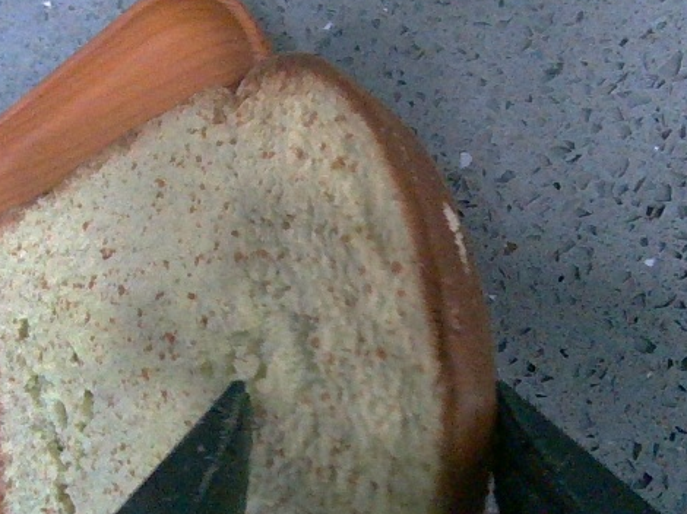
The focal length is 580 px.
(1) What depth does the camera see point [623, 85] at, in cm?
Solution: About 11.6cm
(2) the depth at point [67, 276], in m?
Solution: About 0.137m
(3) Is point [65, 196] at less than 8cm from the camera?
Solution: No
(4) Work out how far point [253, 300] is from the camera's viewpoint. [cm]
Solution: About 10.6cm
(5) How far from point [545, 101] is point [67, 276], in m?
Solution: About 0.115m
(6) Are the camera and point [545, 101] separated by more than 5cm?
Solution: Yes
